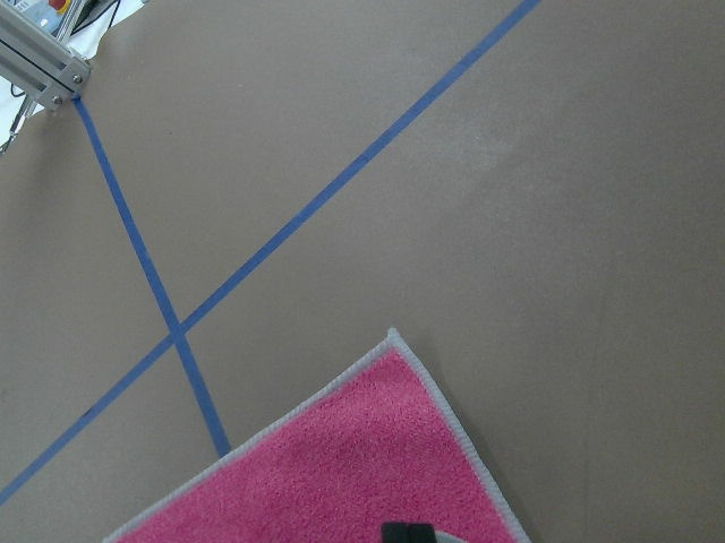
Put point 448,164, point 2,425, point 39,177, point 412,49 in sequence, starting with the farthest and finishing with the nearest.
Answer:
1. point 39,177
2. point 2,425
3. point 412,49
4. point 448,164

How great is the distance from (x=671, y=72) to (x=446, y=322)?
0.597ft

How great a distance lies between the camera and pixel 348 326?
0.315 meters

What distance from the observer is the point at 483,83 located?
0.337 m

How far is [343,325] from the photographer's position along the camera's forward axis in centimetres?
31.6

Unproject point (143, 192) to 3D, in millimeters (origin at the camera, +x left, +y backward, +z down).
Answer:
(195, -464, -68)

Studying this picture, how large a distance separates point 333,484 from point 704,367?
187 mm

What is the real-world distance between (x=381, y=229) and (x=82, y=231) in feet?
1.030

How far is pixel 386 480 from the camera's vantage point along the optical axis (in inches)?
10.52

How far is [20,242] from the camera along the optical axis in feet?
1.735

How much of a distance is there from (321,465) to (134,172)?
0.335m

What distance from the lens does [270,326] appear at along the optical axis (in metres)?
0.342

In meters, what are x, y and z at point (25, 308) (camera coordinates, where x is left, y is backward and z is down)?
(0.312, -0.482, 0.036)

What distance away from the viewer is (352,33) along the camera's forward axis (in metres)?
0.413

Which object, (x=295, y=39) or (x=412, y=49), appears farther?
(x=295, y=39)

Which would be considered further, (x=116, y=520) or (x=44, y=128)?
(x=44, y=128)

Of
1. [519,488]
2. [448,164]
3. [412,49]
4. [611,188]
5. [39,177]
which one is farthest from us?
[39,177]

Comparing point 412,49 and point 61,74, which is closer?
point 412,49

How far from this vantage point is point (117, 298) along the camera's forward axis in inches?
16.81

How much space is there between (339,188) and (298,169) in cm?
4.4

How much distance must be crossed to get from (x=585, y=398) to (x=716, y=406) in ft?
0.169

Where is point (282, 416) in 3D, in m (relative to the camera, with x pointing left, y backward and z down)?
(0.048, -0.311, 0.088)

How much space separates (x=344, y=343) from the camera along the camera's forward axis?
0.312m
